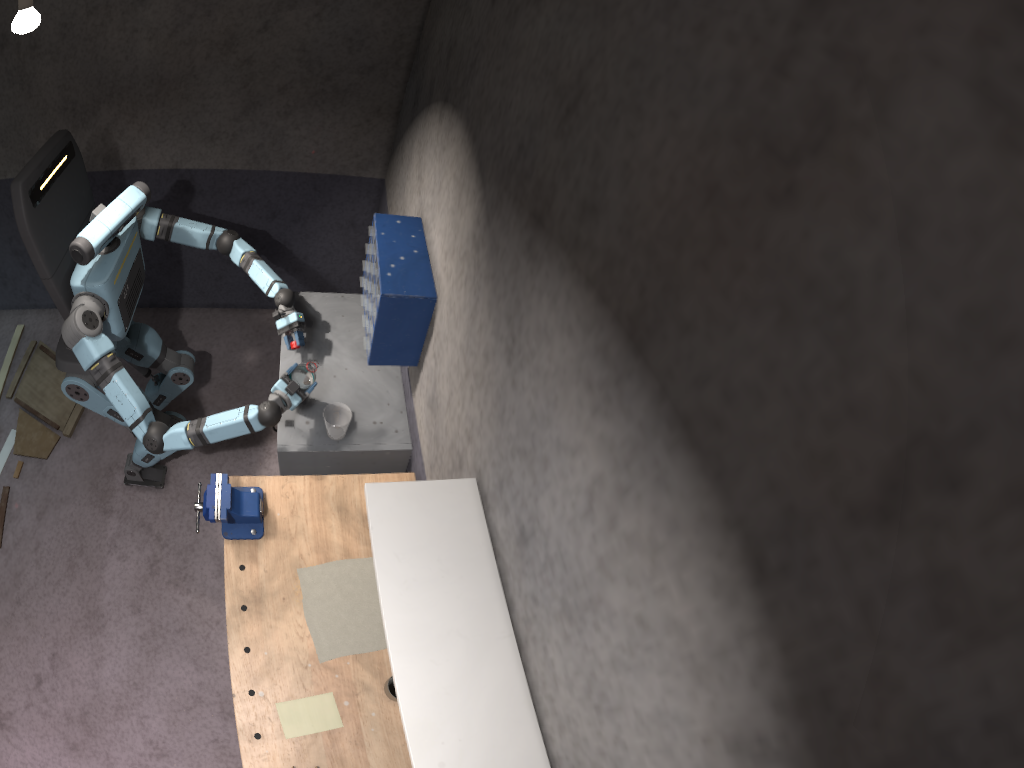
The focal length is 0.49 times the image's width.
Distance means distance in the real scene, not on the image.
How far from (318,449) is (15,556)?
1.859 m

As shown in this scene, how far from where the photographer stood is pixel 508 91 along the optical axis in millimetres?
935

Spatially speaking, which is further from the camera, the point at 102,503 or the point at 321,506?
the point at 102,503

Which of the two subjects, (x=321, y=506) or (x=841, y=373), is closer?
(x=841, y=373)

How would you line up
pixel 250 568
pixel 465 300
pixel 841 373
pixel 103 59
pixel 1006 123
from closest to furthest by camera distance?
pixel 1006 123
pixel 841 373
pixel 465 300
pixel 250 568
pixel 103 59

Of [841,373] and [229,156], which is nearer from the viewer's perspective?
[841,373]

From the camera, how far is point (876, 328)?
0.982 ft

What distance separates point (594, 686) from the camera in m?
0.625

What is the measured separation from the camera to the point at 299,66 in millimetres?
1840

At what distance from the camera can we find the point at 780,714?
0.343m

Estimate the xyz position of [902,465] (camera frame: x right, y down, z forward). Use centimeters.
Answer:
(27.4, 5.7, 27.7)

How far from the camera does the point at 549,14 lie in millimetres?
761

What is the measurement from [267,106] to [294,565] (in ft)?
6.627

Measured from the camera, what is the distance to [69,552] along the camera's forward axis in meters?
1.628

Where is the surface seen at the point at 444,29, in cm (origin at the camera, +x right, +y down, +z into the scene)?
(-24.1, -126.8, 148.5)

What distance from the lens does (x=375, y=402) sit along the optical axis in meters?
1.714

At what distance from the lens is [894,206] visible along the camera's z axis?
0.904 ft

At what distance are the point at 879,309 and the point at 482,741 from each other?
0.859m

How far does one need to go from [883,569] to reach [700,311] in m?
0.297

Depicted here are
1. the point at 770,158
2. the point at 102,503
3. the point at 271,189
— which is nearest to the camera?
the point at 770,158

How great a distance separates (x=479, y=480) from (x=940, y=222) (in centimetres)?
94.4

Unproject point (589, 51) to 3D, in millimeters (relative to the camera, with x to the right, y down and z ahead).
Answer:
(118, -506, 647)

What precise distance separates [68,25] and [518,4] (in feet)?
7.077
